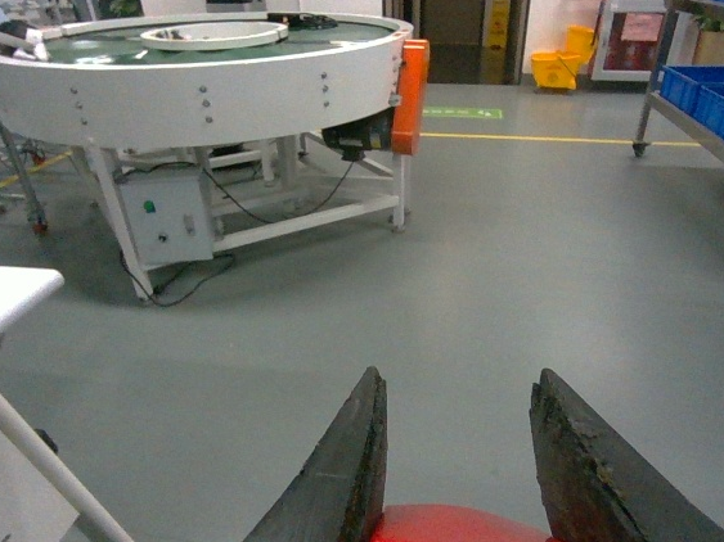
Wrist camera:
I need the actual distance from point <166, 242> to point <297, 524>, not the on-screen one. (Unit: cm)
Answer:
I get 189.8cm.
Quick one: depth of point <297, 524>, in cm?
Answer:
6.1cm or so.
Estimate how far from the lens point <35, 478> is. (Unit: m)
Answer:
0.787m or so.
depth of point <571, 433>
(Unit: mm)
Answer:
Approximately 76mm.
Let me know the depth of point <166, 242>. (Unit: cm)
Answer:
It's 183.1cm away.
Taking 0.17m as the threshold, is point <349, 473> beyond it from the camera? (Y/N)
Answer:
N
